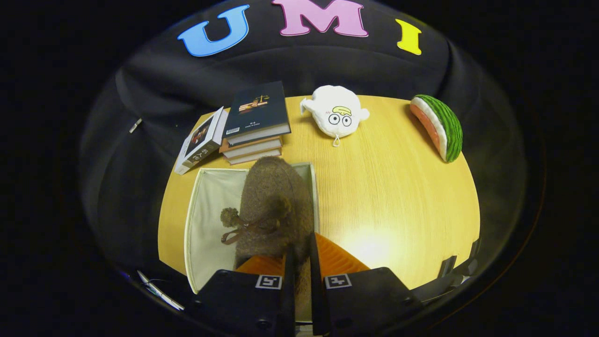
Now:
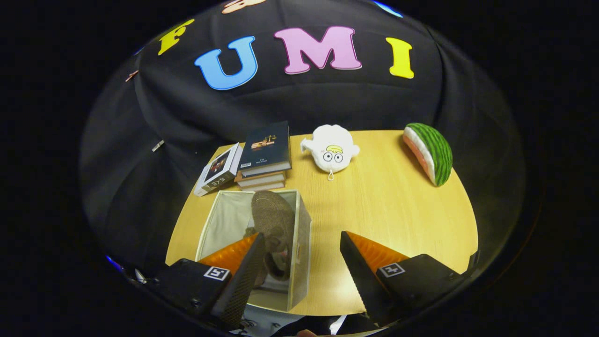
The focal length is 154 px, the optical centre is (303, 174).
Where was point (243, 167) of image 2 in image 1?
[229, 133]
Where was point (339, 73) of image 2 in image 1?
[342, 39]
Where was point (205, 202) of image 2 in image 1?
[187, 181]
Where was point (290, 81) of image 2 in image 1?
[286, 43]
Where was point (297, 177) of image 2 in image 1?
[296, 143]
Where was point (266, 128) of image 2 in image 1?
[256, 89]
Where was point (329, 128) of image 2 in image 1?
[332, 88]
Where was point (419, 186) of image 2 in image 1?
[429, 160]
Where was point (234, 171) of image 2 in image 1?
[218, 140]
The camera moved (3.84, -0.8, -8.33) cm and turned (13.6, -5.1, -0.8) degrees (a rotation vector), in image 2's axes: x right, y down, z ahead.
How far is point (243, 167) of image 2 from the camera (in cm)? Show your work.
In image 1: (229, 133)
Lens distortion: too large to triangulate
Depth ≈ 44.4 cm
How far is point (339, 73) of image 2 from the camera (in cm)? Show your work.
In image 1: (342, 39)
Lens distortion: too large to triangulate
Depth ≈ 53.7 cm
